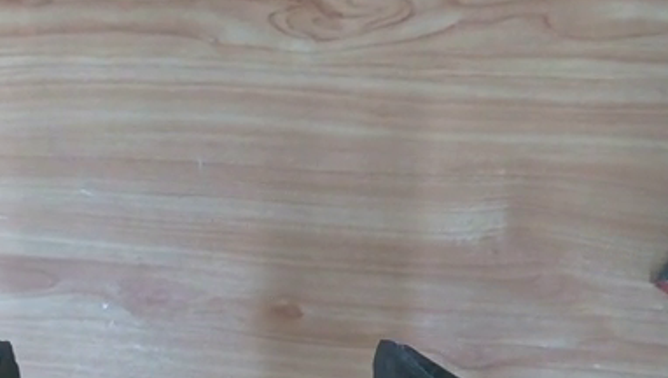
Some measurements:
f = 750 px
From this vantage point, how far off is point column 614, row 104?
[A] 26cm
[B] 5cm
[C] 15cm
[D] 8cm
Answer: A
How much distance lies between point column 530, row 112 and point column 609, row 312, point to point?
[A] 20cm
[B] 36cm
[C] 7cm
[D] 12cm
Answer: C
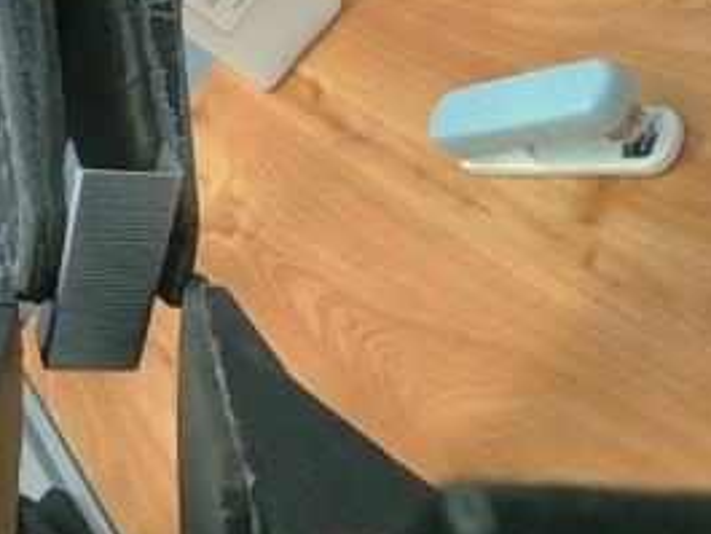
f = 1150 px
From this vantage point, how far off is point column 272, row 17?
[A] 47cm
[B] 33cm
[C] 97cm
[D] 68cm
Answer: D
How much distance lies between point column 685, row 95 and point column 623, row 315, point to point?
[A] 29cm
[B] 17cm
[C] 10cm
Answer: C
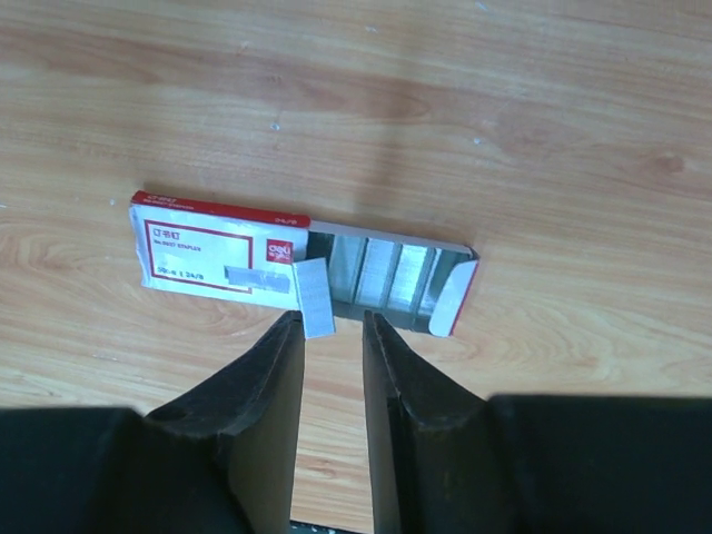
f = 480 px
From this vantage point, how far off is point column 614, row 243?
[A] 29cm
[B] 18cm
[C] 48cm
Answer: B
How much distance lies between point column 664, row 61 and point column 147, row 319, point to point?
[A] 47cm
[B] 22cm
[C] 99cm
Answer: B
